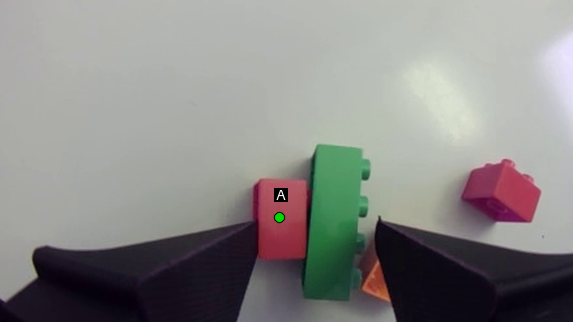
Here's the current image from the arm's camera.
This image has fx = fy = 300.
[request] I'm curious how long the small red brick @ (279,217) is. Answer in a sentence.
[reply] It's about 1.4 inches long.
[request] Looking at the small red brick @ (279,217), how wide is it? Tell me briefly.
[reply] About 0.9 inches.
